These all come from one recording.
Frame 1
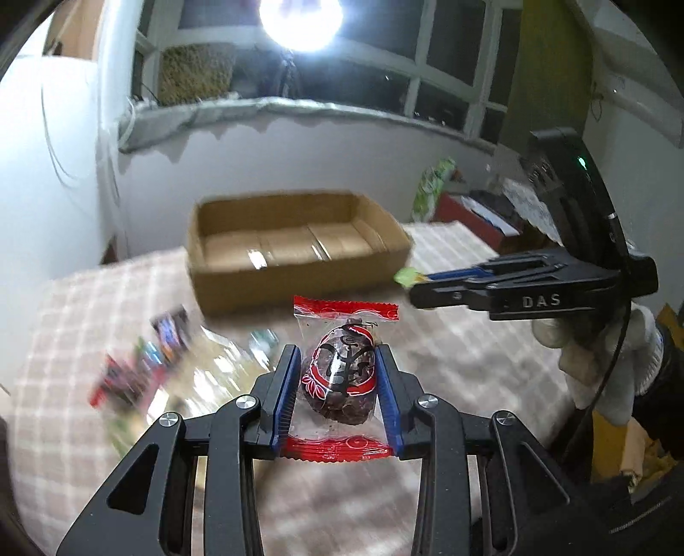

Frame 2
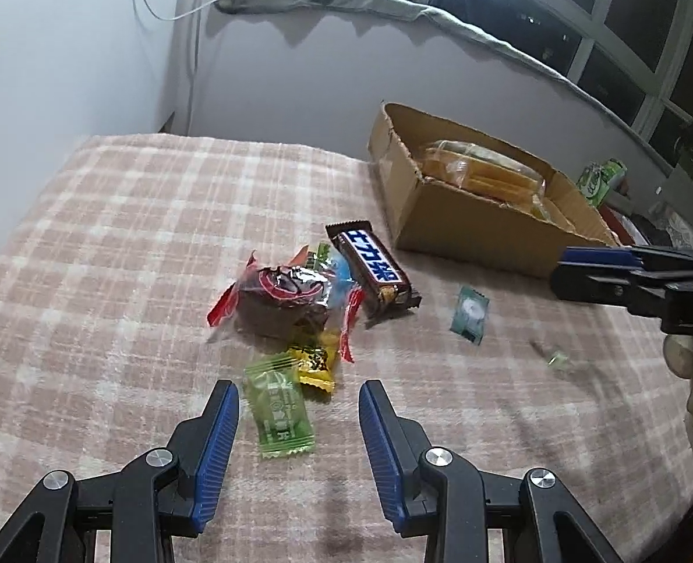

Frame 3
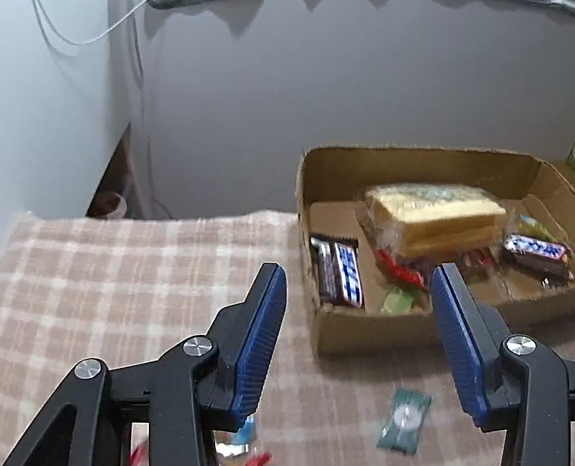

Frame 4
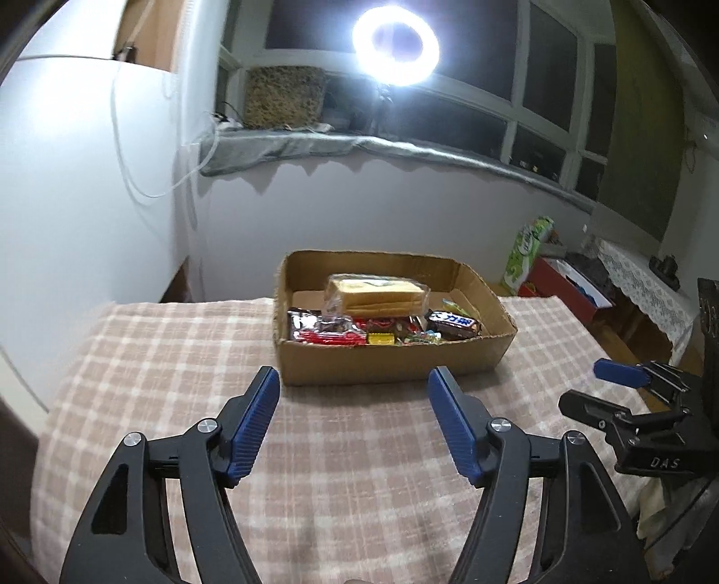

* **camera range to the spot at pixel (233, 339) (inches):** 11.5
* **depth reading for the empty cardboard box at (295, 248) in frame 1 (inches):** 14.3
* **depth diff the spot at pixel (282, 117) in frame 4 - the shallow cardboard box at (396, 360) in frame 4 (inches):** 31.5
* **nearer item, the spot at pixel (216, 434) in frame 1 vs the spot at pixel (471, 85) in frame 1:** spot at pixel (216, 434) in frame 1
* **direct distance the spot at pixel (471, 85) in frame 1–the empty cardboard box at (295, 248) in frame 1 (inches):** 86.4
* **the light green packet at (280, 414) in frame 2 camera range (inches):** 5.8
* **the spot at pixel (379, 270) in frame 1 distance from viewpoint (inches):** 11.7
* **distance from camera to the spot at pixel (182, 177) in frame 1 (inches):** 23.1
